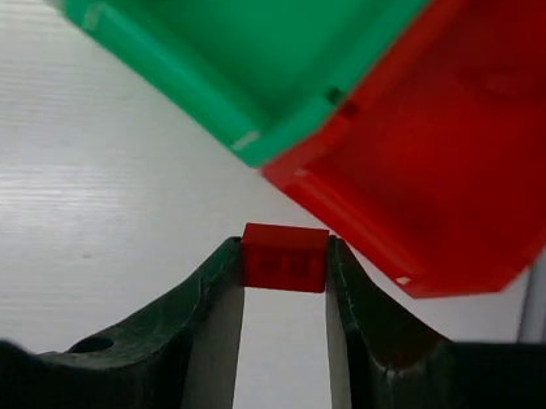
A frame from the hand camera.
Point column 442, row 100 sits 284mm from the camera.
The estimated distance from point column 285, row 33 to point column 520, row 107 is 140mm.
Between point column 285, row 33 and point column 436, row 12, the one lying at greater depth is point column 285, row 33.
